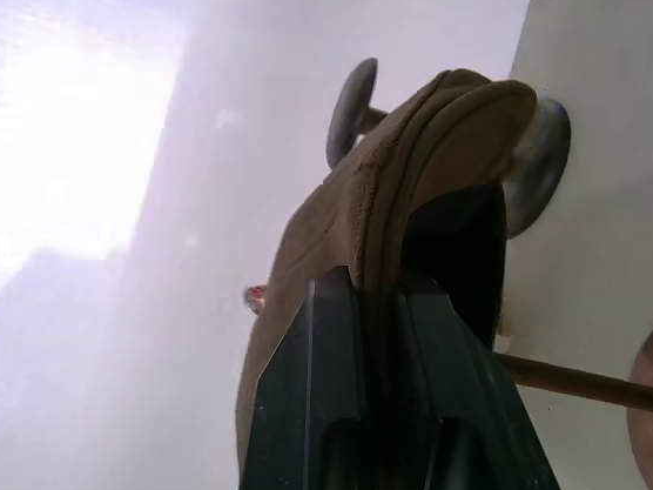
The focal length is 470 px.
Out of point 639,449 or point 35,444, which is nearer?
point 639,449

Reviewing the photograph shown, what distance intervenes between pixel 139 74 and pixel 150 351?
34.7cm

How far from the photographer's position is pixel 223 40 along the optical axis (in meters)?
0.560

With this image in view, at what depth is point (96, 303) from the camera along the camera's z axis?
0.571 metres

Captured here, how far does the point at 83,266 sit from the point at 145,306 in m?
0.088

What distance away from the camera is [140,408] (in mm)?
592

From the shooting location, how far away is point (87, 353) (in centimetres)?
57.2

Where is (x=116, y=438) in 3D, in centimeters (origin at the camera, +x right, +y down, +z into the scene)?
(-27.1, 25.2, 59.3)

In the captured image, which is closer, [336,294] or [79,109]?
[336,294]

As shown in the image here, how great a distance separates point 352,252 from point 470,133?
4.0 centimetres

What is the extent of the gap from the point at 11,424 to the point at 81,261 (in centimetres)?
22.6

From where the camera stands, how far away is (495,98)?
0.103 meters

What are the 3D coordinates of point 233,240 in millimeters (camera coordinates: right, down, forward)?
(-121, -6, 601)

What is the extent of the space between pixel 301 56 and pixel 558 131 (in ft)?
1.057

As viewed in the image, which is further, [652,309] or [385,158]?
[652,309]

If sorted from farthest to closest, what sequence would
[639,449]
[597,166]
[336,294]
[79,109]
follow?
[79,109]
[597,166]
[639,449]
[336,294]

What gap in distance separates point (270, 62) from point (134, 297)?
345mm

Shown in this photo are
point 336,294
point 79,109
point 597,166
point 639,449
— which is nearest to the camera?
point 336,294

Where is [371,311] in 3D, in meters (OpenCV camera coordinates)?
(0.008, 0.012, 0.080)

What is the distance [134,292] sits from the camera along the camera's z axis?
58.4 cm

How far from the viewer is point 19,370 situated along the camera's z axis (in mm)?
559

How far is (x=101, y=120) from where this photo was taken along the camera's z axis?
1.786 ft

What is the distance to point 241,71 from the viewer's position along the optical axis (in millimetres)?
573
